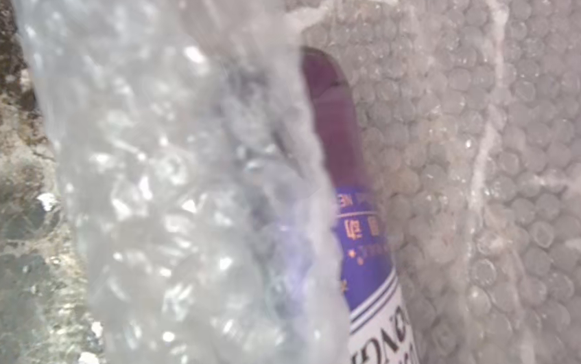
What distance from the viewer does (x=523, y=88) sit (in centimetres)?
19.5

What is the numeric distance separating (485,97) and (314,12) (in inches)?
3.28

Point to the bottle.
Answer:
(372,290)

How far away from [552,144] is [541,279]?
0.054 m

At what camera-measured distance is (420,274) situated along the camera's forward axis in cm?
17.6

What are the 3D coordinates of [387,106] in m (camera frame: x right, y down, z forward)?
(0.042, -0.030, 0.192)

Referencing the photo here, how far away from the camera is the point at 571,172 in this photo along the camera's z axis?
7.33 inches

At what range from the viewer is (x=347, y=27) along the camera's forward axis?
0.662ft

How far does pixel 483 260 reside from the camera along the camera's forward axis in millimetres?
177

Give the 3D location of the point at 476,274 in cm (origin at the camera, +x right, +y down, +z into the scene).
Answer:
(7.3, 3.3, 17.6)

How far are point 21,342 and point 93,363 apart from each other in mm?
26

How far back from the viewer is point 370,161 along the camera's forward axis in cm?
18.7

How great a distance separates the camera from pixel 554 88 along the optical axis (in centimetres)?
19.5

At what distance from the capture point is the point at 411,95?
194 mm
